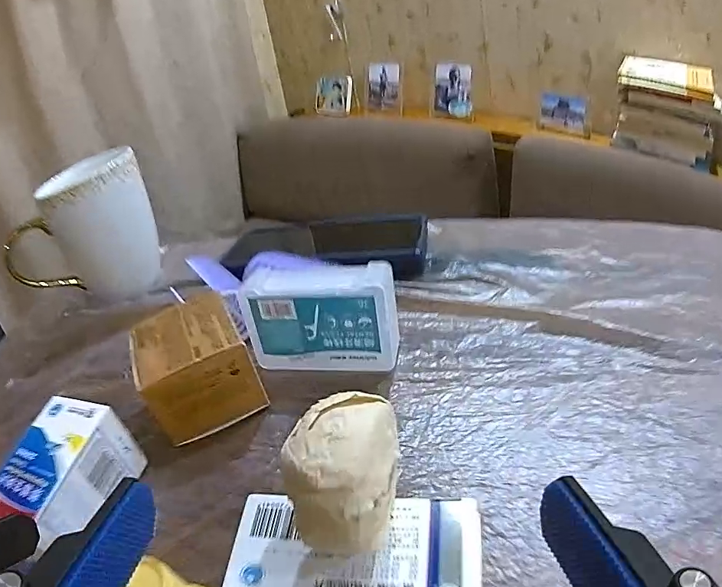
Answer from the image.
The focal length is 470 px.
How far back from the lens is the point at <446, 214> (meters)? 1.221 metres
How far back from the lens is the point at <338, 404> (meters)? 0.147 metres
How far back from the lens is the point at <184, 570> (meters)? 0.168 metres
How far back from the lens is the point at <305, 31> (meters)? 1.571 metres
How far back from the lens is the point at <283, 349> (meters)? 0.259 metres
